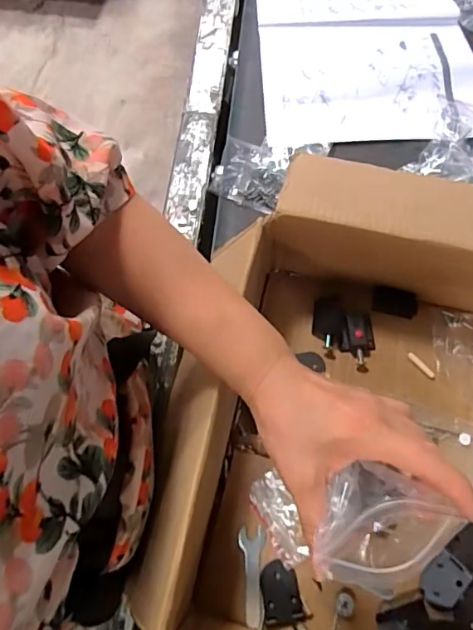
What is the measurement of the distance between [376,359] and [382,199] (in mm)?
164

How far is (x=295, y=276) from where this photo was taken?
52.6 centimetres

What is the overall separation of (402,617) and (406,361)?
0.200 metres

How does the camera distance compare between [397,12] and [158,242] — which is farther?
[397,12]

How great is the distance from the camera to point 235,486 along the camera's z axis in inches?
18.47

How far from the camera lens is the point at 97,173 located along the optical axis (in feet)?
1.006

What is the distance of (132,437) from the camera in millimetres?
368

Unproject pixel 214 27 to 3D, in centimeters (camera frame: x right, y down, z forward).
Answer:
(-3.2, -43.5, 66.5)

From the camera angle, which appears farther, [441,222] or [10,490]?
[441,222]

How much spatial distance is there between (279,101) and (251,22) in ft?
0.502

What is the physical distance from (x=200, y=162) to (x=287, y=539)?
0.405 meters

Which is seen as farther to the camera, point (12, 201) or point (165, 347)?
point (165, 347)

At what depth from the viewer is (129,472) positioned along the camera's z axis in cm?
36.0

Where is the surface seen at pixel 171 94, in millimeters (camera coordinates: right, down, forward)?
(-244, -852, 1737)

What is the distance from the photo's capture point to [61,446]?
26.5 centimetres

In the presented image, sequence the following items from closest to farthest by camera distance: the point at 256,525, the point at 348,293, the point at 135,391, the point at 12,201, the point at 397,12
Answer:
1. the point at 12,201
2. the point at 135,391
3. the point at 256,525
4. the point at 348,293
5. the point at 397,12

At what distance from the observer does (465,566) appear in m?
0.438

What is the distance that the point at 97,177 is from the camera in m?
0.305

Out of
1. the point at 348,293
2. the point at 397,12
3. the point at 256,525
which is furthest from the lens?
the point at 397,12

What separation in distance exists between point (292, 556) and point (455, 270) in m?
0.274

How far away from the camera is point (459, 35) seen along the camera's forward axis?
0.623 m

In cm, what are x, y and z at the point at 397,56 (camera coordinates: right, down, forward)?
(22.4, -36.0, 61.1)

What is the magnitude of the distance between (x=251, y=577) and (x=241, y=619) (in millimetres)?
28
